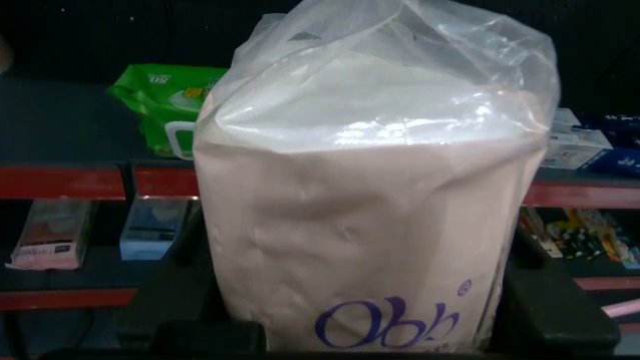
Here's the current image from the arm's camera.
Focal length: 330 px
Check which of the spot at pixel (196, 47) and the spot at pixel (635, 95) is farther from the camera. the spot at pixel (635, 95)
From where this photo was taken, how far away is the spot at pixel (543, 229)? about 0.929 m
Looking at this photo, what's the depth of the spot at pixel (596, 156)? about 0.469 m
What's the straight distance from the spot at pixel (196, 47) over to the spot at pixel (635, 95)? about 0.919 m
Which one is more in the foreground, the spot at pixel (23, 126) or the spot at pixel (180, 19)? the spot at pixel (23, 126)
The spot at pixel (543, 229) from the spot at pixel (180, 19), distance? about 1.030 m
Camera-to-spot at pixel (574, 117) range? about 0.490 m
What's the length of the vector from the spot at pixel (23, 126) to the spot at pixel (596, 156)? about 0.748 m
